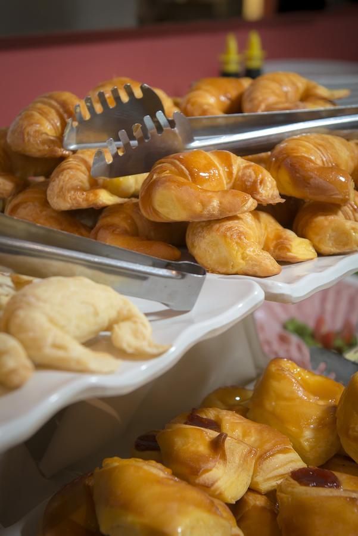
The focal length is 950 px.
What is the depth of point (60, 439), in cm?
78.4
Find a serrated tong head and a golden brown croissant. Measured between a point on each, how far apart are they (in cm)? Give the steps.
Serrated tong head: pixel (144, 145), depth ≈ 72.7 cm
Golden brown croissant: pixel (205, 187), depth ≈ 68.7 cm
Difference in the image plane ≈ 5.8 cm
Depth difference = 72.7 - 68.7 = 4.0 cm
Total distance = √(difference in the image plane² + depth difference²) = √(5.8² + 4.0²) = 7.0 cm
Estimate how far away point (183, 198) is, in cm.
66.3
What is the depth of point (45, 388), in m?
0.541
